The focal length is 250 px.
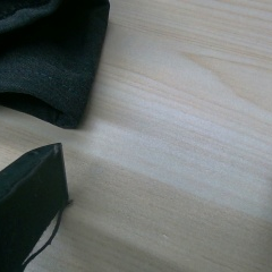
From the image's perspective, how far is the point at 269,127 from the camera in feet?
0.35

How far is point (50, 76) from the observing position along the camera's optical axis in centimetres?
10.8

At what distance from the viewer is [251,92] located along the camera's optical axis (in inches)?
4.65

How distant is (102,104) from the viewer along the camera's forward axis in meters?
0.13

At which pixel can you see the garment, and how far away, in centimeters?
(25, 58), 12.5 centimeters

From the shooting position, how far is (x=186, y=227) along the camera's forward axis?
96 mm

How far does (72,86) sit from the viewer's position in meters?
0.11

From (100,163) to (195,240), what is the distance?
0.05 metres

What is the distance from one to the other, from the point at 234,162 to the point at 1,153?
107 millimetres

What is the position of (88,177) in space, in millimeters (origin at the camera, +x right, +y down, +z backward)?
(-20, 18, -110)

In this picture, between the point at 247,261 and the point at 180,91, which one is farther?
the point at 180,91

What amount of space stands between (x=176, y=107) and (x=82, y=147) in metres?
0.05

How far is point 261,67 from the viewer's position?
0.408 feet

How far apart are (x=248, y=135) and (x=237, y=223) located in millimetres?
40

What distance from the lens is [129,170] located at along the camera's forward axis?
10.9 centimetres

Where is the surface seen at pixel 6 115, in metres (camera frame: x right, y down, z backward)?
(-0.058, -0.009, -0.117)
